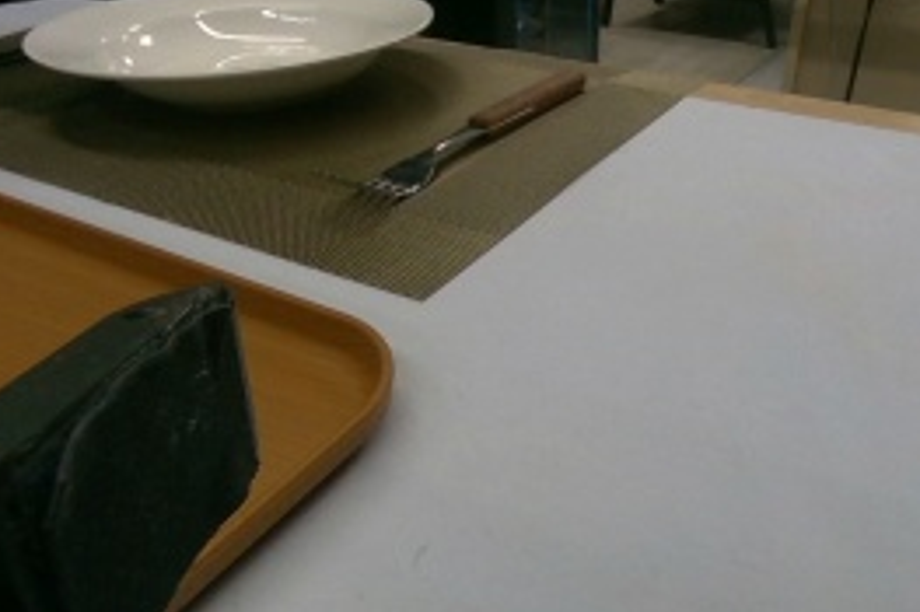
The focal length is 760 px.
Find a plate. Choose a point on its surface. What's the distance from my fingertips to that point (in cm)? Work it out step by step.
Where the fingertips would meet: pixel (632, 366), depth ≈ 11.2 cm
Plate: pixel (232, 47), depth ≈ 47.5 cm
Ahead = object depth - fingertip depth = 47.5 - 11.2 = 36.3 cm
Right of the fingertips ≈ -22.2 cm
Down from the fingertips ≈ -17.9 cm
Distance = sqrt(ahead^2 + right^2 + down^2) = sqrt(36.3^2 + (-22.2)^2 + (-17.9)^2) = 46.2 cm
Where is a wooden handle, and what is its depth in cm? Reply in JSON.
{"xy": [515, 110], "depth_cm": 39.0}
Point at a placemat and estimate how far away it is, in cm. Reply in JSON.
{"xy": [246, 176], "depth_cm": 33.7}
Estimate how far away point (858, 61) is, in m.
1.43
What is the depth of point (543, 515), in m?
0.18
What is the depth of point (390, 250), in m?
0.28
